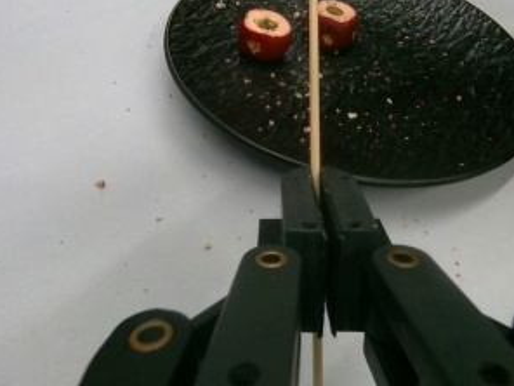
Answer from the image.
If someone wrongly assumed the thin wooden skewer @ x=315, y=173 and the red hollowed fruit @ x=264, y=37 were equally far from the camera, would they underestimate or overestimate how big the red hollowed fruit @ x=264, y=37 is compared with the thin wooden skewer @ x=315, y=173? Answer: underestimate
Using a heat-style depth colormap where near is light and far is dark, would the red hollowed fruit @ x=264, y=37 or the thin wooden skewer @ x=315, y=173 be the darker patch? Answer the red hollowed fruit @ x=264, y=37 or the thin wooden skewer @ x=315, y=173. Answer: the red hollowed fruit
